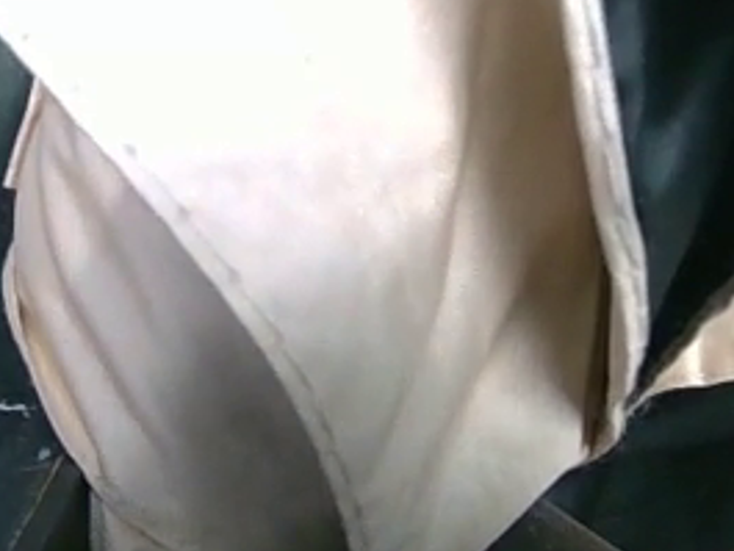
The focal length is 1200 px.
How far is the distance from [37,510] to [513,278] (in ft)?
0.146

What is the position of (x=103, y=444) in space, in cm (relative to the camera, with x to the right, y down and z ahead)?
(-2.3, 1.5, 10.4)

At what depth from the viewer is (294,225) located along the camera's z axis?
0.090 meters

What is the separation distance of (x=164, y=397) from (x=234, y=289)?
0.053 ft

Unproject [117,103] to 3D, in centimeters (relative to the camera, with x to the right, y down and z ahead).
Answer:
(-1.9, -1.3, 8.8)

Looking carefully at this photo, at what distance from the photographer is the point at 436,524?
0.098 m

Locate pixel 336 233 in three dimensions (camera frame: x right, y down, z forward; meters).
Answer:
(-0.002, -0.003, 0.091)

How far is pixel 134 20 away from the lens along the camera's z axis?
0.296 ft

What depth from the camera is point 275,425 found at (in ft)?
0.319

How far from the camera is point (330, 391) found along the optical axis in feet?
0.300

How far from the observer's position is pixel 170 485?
102mm

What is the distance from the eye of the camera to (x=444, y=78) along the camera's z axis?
0.095 metres

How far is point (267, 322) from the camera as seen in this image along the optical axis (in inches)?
3.54

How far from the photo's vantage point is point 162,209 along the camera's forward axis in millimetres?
88
